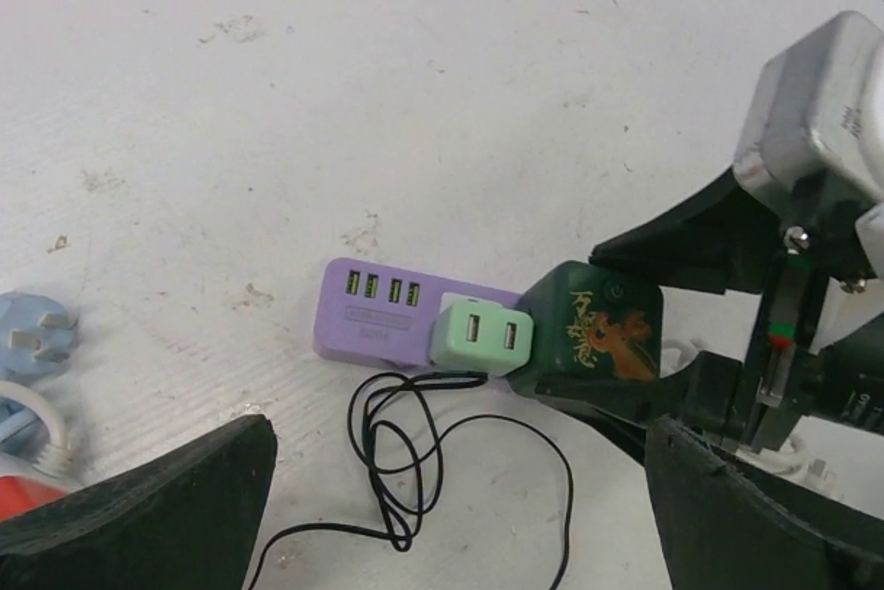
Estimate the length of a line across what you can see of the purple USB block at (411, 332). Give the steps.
Physical span ≈ 5.2 cm
Opposite edges: (404, 370), (423, 273)
Span in pixels = √((423 - 404)² + (370 - 273)²) = 99 px
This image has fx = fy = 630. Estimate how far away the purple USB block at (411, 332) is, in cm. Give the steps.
Distance = focal length × physical span / span in pixels = 630 × 5.2 / 99 = 33.1 cm
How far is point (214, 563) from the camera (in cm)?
11.6
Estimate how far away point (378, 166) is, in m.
0.37
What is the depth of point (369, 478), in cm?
33.4
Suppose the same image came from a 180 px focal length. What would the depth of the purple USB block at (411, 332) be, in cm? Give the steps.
Distance = focal length × physical span / span in pixels = 180 × 5.2 / 99 = 9.5 cm
